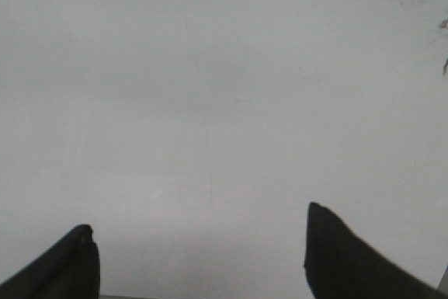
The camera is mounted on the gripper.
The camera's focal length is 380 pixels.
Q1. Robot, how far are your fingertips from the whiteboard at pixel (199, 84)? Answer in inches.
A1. Around 7.9 in, I'd say.

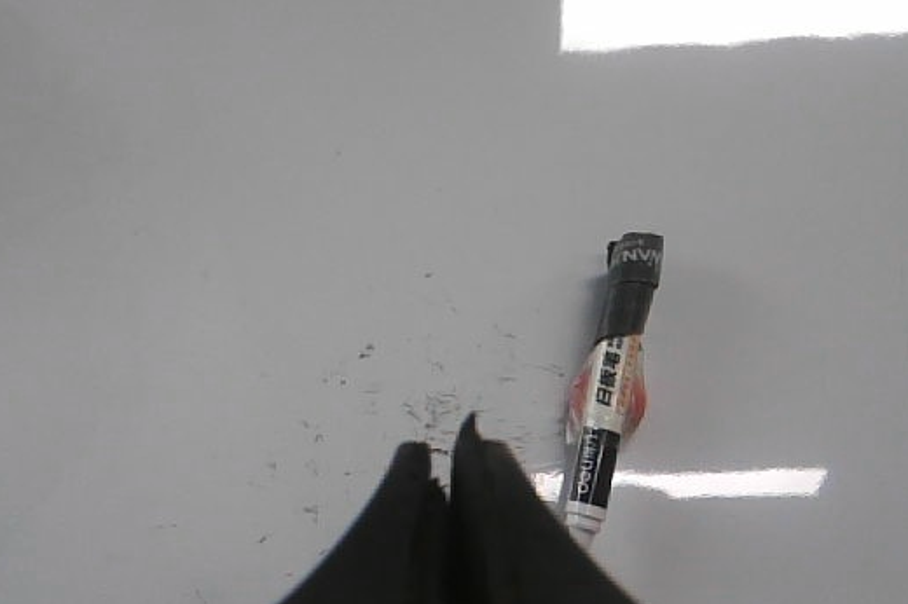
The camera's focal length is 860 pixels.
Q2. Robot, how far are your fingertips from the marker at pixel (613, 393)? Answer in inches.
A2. Around 8.3 in, I'd say.

